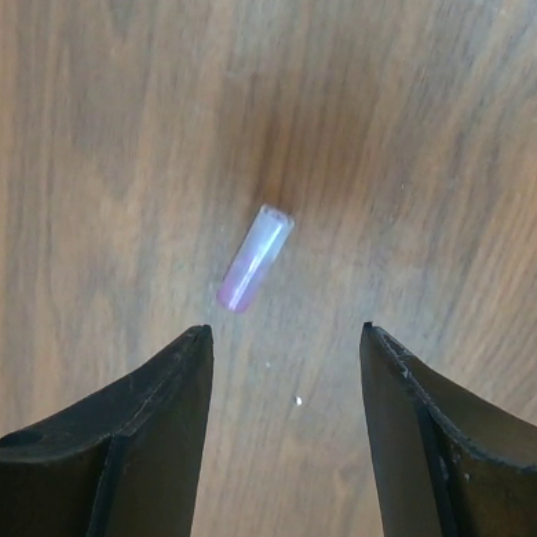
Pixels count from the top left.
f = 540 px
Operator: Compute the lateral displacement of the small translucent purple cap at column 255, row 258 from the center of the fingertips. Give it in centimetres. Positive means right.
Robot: -1.1
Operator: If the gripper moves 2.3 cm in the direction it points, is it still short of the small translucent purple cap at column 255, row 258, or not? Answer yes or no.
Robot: Yes
